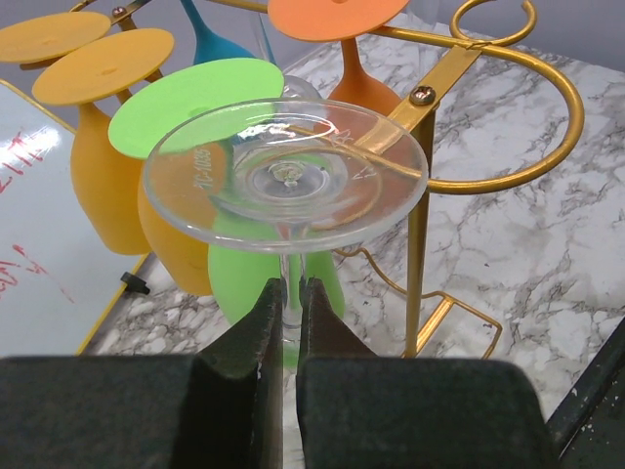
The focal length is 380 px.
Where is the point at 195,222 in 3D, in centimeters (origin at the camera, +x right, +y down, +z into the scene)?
(-2.9, -0.4, 9.4)

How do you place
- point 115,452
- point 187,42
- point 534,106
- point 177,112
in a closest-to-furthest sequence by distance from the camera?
point 115,452, point 177,112, point 534,106, point 187,42

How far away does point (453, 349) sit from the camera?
411mm

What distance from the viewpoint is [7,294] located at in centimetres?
43.3

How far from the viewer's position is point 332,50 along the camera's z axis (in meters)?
0.829

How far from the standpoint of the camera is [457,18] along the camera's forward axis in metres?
0.169

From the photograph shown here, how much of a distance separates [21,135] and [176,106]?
439 mm

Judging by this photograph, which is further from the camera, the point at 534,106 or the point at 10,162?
the point at 534,106

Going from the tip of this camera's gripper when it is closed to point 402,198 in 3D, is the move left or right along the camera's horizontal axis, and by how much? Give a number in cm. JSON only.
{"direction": "right", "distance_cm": 2.9}

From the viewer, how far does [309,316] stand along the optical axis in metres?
0.104

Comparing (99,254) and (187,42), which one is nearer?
(99,254)

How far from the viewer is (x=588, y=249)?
45.0 cm

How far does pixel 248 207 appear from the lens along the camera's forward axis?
0.331ft

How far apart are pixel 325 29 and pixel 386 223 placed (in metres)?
0.123

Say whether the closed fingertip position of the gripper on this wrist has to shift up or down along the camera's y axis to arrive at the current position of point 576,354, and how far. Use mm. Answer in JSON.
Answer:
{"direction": "down", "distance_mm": 98}

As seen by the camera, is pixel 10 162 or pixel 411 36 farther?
pixel 10 162

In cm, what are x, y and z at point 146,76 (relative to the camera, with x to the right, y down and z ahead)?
(-8.4, -8.0, 18.8)

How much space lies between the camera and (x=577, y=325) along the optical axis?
0.402 metres

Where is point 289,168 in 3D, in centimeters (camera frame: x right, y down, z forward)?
(-0.8, -2.1, 11.2)

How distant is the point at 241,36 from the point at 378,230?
0.747 meters

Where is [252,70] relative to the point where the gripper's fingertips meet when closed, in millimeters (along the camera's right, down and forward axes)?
(-22, -95, 23)

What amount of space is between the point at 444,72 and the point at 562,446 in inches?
14.10

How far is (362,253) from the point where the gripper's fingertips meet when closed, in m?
0.361

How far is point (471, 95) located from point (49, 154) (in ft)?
2.128

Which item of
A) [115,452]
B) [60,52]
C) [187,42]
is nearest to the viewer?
[115,452]

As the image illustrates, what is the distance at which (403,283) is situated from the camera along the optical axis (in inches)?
18.39
